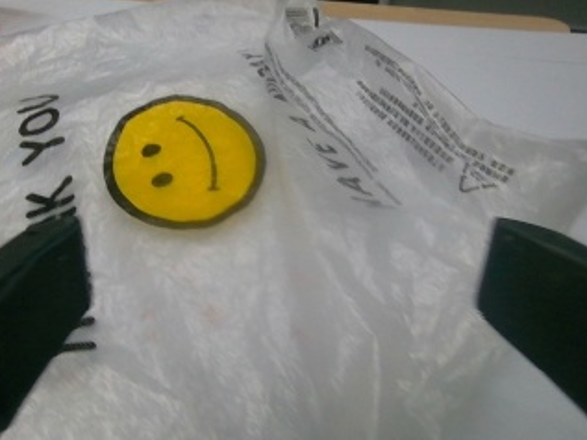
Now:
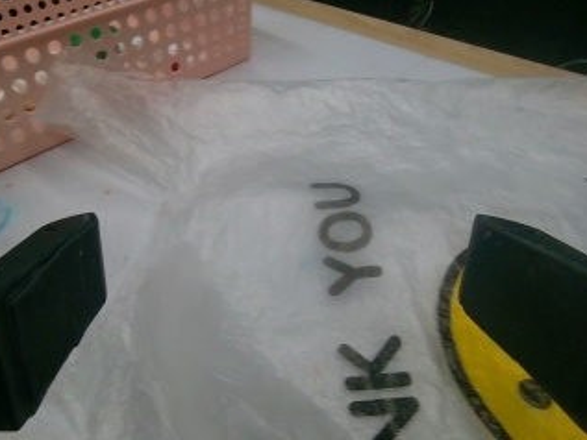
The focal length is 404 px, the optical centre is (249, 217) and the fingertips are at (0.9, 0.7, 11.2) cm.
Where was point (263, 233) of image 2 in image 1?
out of view
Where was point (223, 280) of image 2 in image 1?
out of view
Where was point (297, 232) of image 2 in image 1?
[1, 132]
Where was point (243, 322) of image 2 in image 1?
out of view
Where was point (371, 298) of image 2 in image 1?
[54, 158]
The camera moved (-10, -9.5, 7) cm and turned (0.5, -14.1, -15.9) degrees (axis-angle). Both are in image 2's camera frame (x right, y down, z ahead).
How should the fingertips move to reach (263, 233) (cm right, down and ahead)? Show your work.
Same point in image 1: out of view, so can't triangulate
Depth: about 22.7 cm
Right of the camera = (x - centre x) * depth / focal length = (263 - 249) * 22.7 / 404 = 0.8 cm
Down from the camera = (y - centre y) * depth / focal length = (233 - 217) * 22.7 / 404 = 0.9 cm
From the fingertips = (right, down, depth) - fingertips = (0.8, 0.9, 22.7) - (0.9, 0.7, 11.2) = (-0.1, 0.2, 11.5) cm
Between the fingers? no
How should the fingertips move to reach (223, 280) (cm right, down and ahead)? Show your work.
Same point in image 1: out of view, so can't triangulate
Depth: about 20.7 cm
Right of the camera = (x - centre x) * depth / focal length = (223 - 249) * 20.7 / 404 = -1.3 cm
Down from the camera = (y - centre y) * depth / focal length = (280 - 217) * 20.7 / 404 = 3.2 cm
From the fingertips = (right, down, depth) - fingertips = (-1.3, 3.2, 20.7) - (0.9, 0.7, 11.2) = (-2.2, 2.5, 9.5) cm
Between the fingers? no
